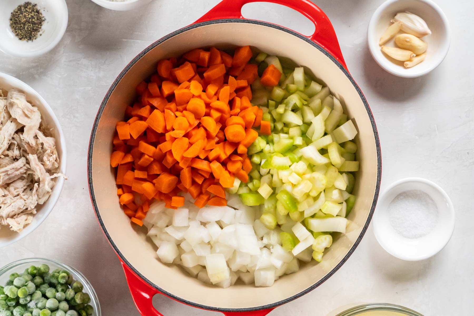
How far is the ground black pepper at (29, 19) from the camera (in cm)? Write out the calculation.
Endpoints: (27, 1), (27, 41)
Actual size ≈ 4.0 cm
Size in pixels = 41 - 1 = 40 px
Focal length ≈ 860 px
Depth = focal length · actual size / size in pixels = 860 · 4.0 / 40 = 86.0 cm
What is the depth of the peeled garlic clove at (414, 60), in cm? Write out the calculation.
Endpoints: (403, 66), (426, 55)
Actual size ≈ 2.5 cm
Size in pixels = √((426 - 403)² + (66 - 55)²) = 25 px
Depth = focal length · actual size / size in pixels = 860 · 2.5 / 25 = 86.0 cm
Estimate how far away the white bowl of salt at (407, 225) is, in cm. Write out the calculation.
Endpoints: (413, 177), (413, 261)
Actual size ≈ 8.5 cm
Size in pixels = 261 - 177 = 84 px
Depth = focal length · actual size / size in pixels = 860 · 8.5 / 84 = 87.0 cm
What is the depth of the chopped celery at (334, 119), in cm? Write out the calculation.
Endpoints: (339, 111), (325, 132)
Actual size ≈ 2.4 cm
Size in pixels = √((339 - 325)² + (132 - 111)²) = 25 px
Depth = focal length · actual size / size in pixels = 860 · 2.4 / 25 = 82.6 cm
